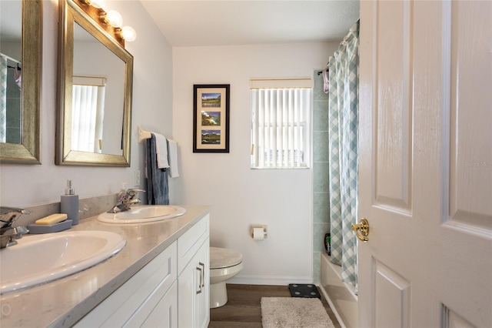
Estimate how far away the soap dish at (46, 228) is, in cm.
80.2
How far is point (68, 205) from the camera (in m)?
0.939
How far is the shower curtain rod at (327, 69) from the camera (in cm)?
149.8
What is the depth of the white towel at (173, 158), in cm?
194.8
